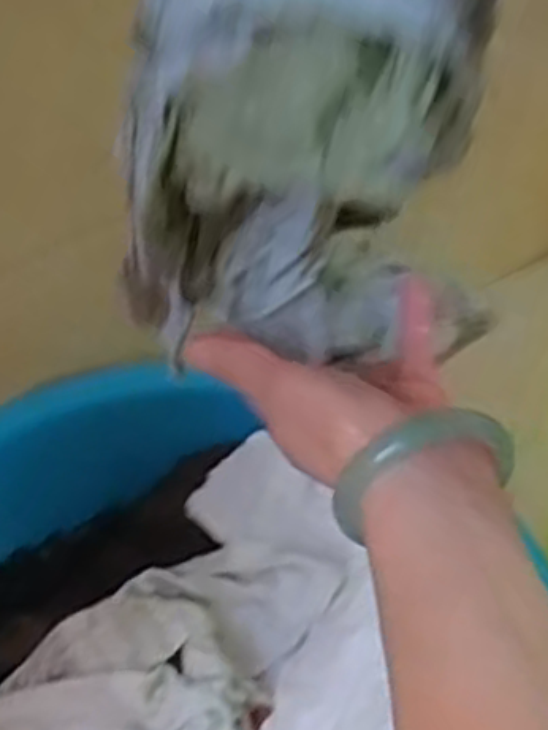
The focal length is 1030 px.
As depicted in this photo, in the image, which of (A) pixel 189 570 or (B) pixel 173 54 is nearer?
(B) pixel 173 54

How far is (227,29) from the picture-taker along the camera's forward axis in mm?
301

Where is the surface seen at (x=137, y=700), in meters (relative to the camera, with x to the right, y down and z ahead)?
(-0.080, 0.198, 0.608)

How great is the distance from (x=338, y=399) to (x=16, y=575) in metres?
0.492

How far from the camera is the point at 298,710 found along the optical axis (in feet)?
2.026

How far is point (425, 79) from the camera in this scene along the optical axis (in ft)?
0.991

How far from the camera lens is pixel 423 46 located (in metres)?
0.294

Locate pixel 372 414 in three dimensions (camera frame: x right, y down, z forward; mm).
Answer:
(35, 17, 357)

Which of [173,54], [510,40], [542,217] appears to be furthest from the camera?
[542,217]

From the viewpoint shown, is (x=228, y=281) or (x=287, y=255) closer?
(x=287, y=255)

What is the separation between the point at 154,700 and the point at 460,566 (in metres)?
0.356

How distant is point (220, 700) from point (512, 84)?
2.053ft

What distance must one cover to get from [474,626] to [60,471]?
0.509m

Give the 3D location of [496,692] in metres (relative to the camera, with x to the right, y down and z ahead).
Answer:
(0.062, 0.091, 0.282)

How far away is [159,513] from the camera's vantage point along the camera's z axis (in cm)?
75.2

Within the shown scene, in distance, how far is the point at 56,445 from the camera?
742 millimetres

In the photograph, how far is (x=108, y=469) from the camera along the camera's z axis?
79.1cm

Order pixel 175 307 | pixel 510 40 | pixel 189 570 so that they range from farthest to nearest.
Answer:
pixel 510 40, pixel 189 570, pixel 175 307

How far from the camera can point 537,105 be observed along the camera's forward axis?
0.990 metres

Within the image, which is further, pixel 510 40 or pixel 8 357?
pixel 510 40

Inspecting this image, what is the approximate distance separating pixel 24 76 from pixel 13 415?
233 millimetres

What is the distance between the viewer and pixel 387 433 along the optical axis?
1.141ft

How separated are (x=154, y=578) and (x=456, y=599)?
423 mm
